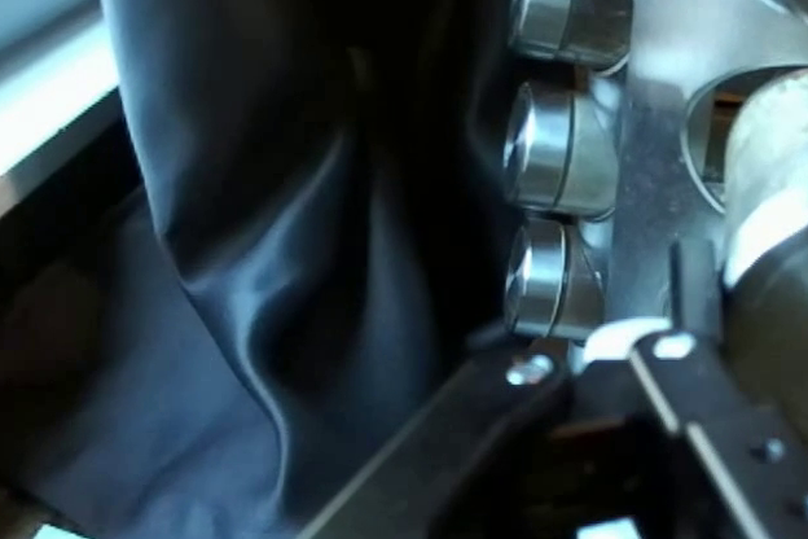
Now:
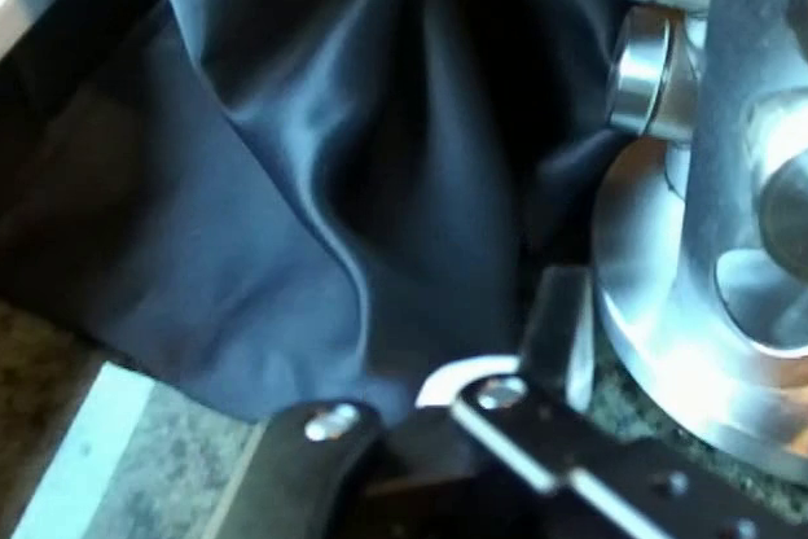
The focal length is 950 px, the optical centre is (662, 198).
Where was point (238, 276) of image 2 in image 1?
[175, 435]
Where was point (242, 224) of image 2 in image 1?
[185, 387]
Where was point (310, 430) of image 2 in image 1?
on the gripper
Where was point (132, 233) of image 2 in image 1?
[80, 395]
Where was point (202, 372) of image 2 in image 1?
[127, 526]
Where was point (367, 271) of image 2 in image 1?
[292, 419]
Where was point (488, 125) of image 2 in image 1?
[423, 294]
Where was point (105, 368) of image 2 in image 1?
[34, 523]
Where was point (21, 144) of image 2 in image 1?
out of view
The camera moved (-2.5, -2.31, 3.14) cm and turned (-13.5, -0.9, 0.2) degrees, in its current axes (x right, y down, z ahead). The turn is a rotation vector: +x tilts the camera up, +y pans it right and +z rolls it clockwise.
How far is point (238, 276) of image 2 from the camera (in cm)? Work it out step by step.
Same point in image 1: (175, 435)
Lens distortion: small
With the camera's turn undone = (175, 435) rotated by (13.5, 0.9, -0.2) degrees = (208, 207)
Disparity in y = 207 − 276 = -69 px
Pixels from centre = 207 − 198 = 9 px
Depth = (focal length × move down − pixels from centre × move ahead) / disparity = (950 × (-2.31) − 9 × 3.14) / (-69) = (-2194.5 − 28.26) / (-69) = -2222.76 / (-69) = 32.2 cm
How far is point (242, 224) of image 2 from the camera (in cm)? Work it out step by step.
Same point in image 1: (185, 387)
Lens distortion: small
With the camera's turn undone = (185, 387) rotated by (13.5, 0.9, -0.2) degrees = (212, 162)
Disparity in y = 162 − 224 = -62 px
Pixels from centre = 162 − 198 = -36 px
Depth = (focal length × move down − pixels from centre × move ahead) / disparity = (950 × (-2.31) − (-36) × 3.14) / (-62) = (-2194.5 − (-113.04)) / (-62) = -2081.46 / (-62) = 33.6 cm
